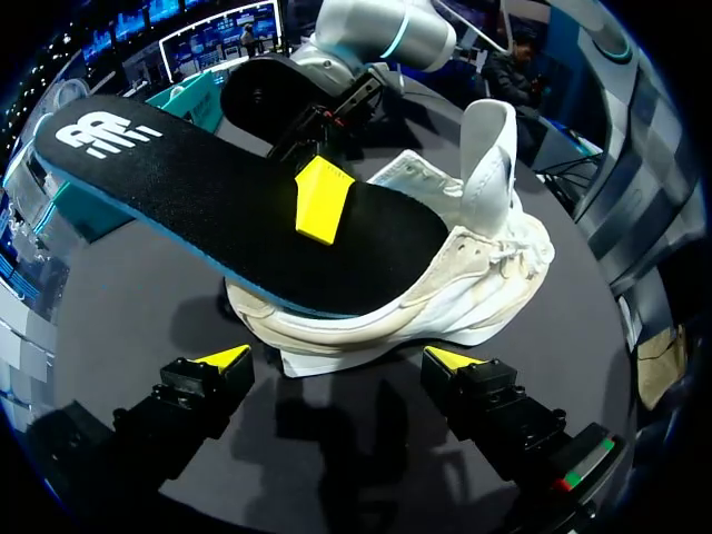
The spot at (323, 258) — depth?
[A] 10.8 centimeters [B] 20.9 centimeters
A
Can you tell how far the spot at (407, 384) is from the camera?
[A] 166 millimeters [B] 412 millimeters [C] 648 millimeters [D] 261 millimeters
A
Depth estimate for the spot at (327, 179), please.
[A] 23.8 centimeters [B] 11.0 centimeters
B
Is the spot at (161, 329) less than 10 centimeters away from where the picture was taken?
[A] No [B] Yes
A
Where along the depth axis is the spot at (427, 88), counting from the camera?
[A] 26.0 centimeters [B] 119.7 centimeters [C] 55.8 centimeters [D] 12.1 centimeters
C
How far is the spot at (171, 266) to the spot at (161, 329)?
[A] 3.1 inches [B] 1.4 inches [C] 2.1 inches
A
